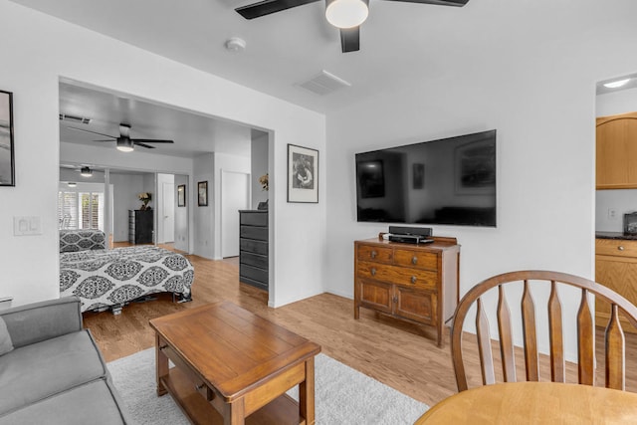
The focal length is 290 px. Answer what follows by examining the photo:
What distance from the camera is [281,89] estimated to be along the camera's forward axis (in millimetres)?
3180

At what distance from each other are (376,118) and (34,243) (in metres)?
3.25

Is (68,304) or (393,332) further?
(393,332)

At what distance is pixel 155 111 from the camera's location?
376 centimetres

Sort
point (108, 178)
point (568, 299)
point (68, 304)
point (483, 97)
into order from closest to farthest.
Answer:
point (68, 304)
point (568, 299)
point (483, 97)
point (108, 178)

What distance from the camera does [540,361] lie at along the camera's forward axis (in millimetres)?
2221

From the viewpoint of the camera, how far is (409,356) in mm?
2299

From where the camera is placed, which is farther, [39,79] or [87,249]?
[87,249]

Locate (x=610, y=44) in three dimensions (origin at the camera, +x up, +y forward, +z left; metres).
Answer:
(1.22, 2.08, -2.11)

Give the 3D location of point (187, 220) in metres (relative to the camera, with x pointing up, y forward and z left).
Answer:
(-0.20, 7.19, 3.27)

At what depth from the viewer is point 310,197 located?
3805mm

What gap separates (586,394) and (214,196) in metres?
6.50

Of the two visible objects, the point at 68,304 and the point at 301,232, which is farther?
the point at 301,232

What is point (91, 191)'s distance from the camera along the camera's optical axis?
5.66 meters

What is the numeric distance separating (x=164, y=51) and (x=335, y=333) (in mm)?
2903

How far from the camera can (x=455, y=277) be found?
2711mm

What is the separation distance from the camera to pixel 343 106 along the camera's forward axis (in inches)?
145

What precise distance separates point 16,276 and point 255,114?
2372mm

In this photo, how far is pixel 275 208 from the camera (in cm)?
344

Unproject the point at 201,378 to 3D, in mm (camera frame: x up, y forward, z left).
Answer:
(-725, 1255, 510)

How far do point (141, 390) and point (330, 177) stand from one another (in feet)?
9.71

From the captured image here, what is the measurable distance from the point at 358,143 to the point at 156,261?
112 inches

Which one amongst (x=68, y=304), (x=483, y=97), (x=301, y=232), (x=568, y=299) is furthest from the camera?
(x=301, y=232)
